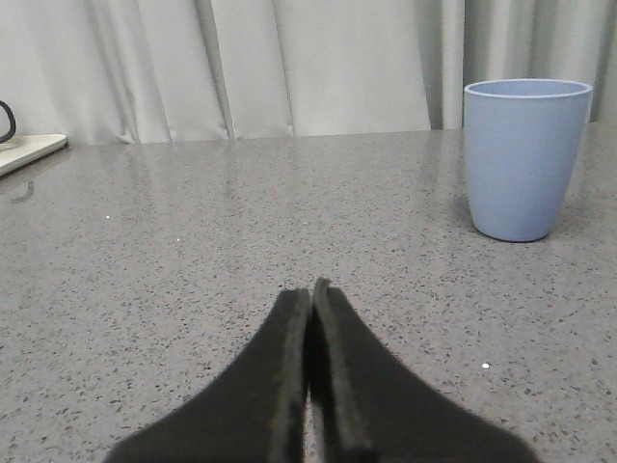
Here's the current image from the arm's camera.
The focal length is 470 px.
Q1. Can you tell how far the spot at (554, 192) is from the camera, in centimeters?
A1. Around 32.2 cm.

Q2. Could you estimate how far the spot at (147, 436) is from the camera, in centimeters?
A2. Roughly 6.1 cm.

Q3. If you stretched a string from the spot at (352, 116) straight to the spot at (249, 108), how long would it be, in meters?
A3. Estimated: 0.147 m.

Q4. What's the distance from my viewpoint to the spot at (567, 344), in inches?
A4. 9.3 in.

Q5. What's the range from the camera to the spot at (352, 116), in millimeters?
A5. Close to 676 mm.

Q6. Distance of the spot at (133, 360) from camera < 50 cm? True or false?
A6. True

